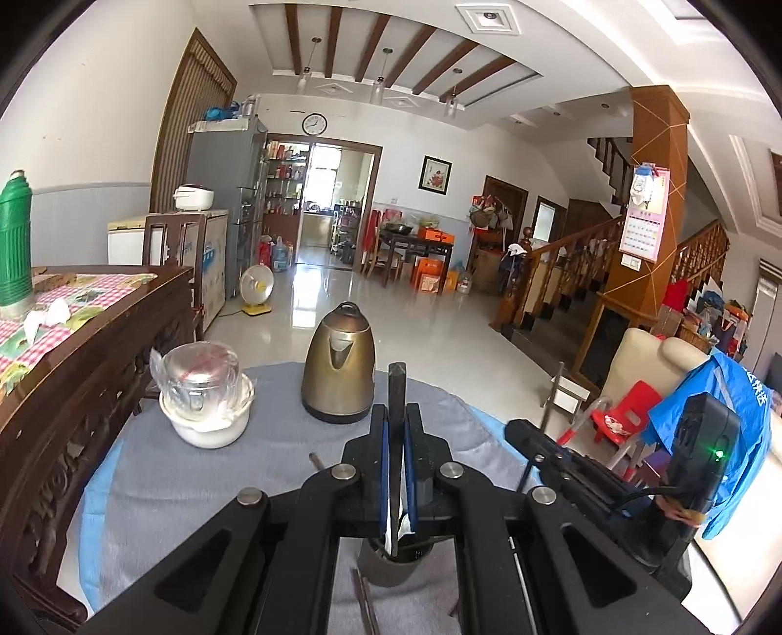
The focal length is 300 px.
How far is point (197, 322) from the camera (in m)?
1.267
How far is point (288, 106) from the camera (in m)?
3.086
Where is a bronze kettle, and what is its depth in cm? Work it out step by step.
Location: (337, 382)
Edge pixels: (336, 423), (341, 303)
Span in the image = √((341 − 336)² + (423 − 303)²) = 120 px
Real span ≈ 23.3 cm
Distance from the camera = focal length × real span / span in the image = 300 × 23.3 / 120 = 58.2 cm
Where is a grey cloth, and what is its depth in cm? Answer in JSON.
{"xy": [169, 486], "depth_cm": 32.7}
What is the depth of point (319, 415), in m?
0.570
